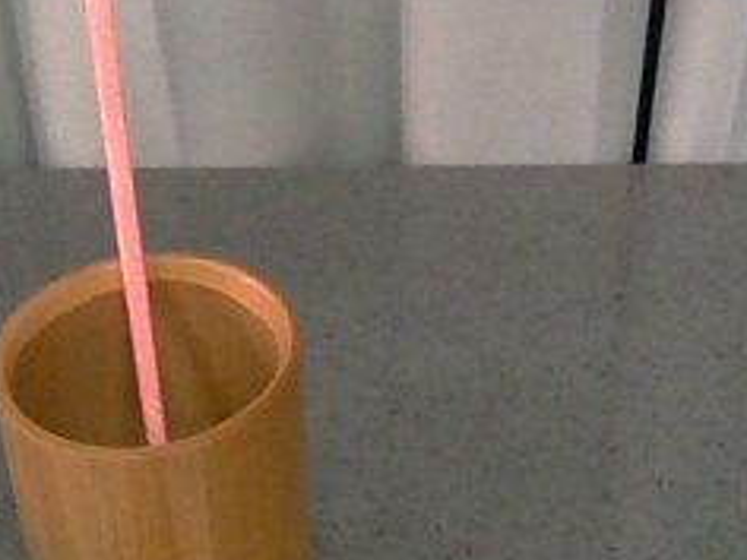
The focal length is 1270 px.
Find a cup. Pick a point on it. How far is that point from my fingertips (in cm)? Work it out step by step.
Where the fingertips would meet: at (449, 412), depth ≈ 10.0 cm
Cup: at (169, 548), depth ≈ 31.5 cm
Ahead = object depth − fingertip depth = 31.5 − 10.0 = 21.5 cm
Right of the fingertips ≈ -5.3 cm
Down from the fingertips ≈ 8.3 cm
Straight-line distance = √(ahead² + right² + down²) = √(21.5² + (-5.3)² + 8.3²) = 23.6 cm
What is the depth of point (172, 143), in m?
0.647
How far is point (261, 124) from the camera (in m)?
0.655
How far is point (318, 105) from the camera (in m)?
0.671
